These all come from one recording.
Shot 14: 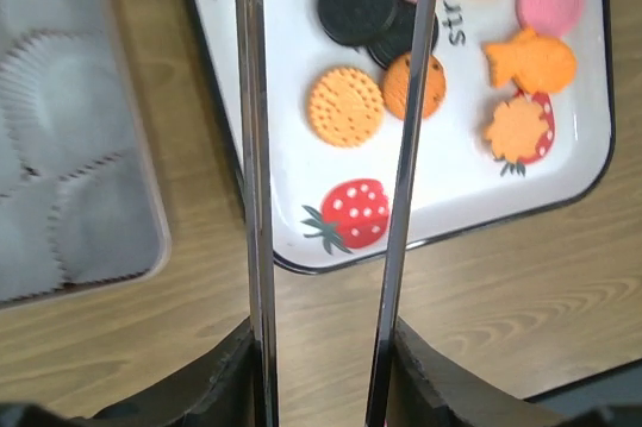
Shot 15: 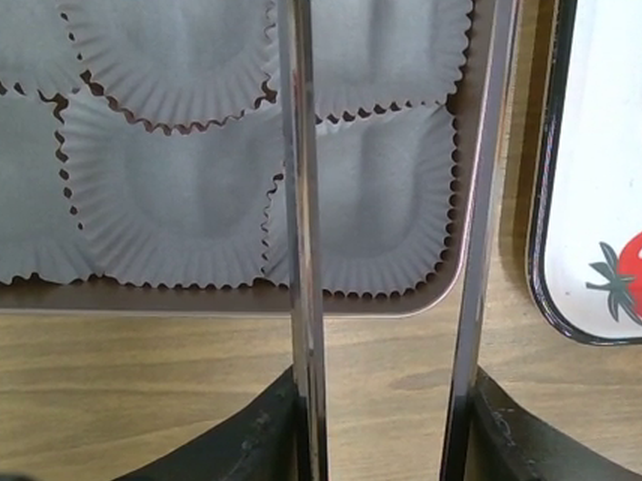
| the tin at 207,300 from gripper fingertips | 0.08 meters. |
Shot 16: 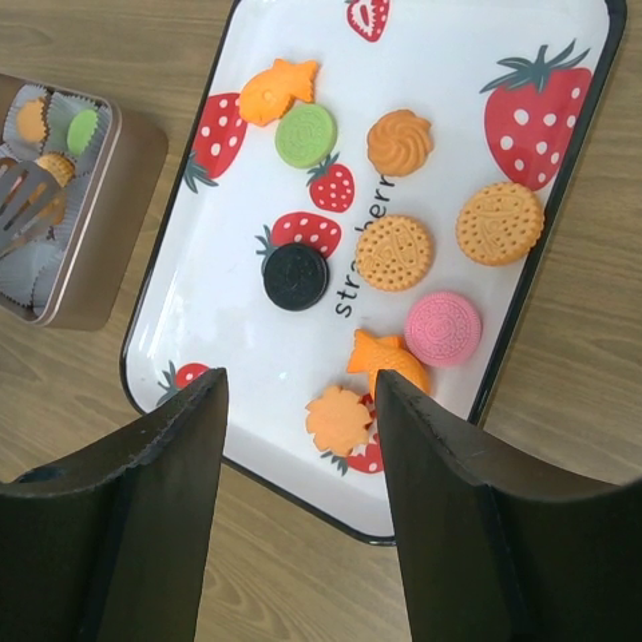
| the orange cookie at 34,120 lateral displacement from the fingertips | Left by 0.24 meters. |
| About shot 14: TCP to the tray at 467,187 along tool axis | 0.17 meters. |
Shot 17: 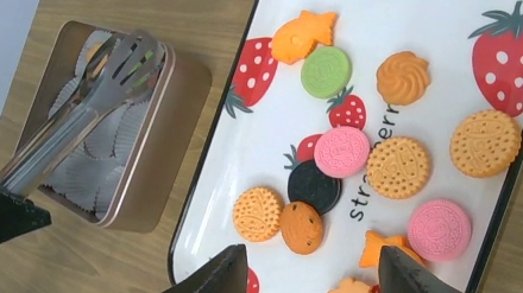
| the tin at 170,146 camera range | 0.44 meters. |
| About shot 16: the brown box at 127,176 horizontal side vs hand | Left. |
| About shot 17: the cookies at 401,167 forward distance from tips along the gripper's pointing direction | 0.16 meters. |
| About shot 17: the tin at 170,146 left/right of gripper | Left. |
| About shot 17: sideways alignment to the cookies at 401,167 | Right by 0.07 meters. |
